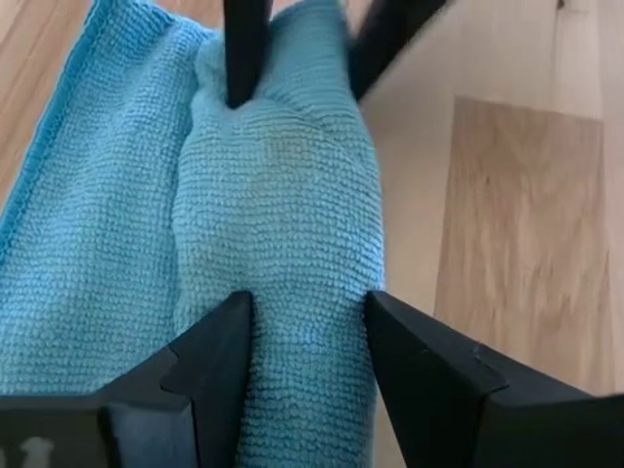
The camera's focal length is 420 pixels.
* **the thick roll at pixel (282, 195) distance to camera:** 11cm
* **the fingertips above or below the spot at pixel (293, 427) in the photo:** above
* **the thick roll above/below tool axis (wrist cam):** 3cm up
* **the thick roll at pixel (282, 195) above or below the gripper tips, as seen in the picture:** above
